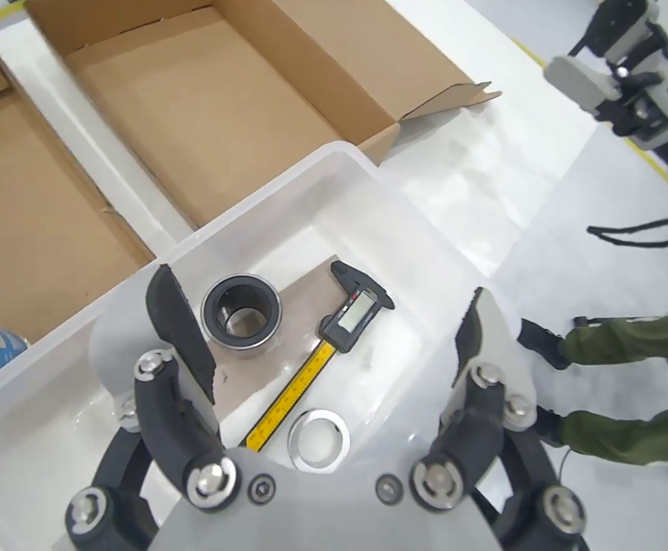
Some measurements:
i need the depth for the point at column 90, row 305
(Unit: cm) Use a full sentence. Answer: In camera coordinates, the point at column 90, row 305 has a depth of 15.2 cm.
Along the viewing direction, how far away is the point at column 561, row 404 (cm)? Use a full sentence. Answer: Measured from the camera, the point at column 561, row 404 is 112.6 cm away.
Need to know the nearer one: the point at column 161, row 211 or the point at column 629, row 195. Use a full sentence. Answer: Looking at the point at column 161, row 211 and the point at column 629, row 195, the camera sits closer to the point at column 161, row 211.
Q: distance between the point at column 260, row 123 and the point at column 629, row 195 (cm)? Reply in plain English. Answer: Straight-line distance, the point at column 260, row 123 to the point at column 629, row 195: 236.8 cm.
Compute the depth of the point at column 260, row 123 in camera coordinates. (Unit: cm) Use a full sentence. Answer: The camera sees the point at column 260, row 123 at a depth of 33.5 cm.
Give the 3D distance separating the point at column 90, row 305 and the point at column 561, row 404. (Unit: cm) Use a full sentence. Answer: The actual distance between the point at column 90, row 305 and the point at column 561, row 404 is close to 149.5 cm.
